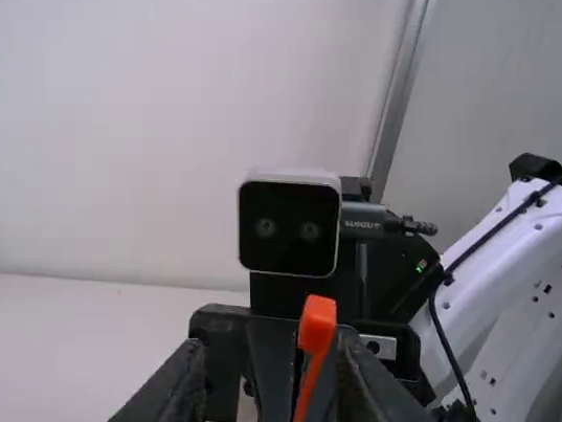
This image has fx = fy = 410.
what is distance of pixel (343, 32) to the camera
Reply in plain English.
Roughly 31.4 inches from the viewpoint.
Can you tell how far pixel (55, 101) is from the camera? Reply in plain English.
That's 29.6 inches.
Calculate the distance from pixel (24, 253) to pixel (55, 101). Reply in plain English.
That's roughly 13.4 inches.
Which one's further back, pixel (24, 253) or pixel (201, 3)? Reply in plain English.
Probably pixel (24, 253).
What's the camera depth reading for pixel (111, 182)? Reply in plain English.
Around 32.7 inches.
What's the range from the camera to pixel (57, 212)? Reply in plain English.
It's about 32.8 inches away.
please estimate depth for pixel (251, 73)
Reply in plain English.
I'd estimate 31.4 inches.
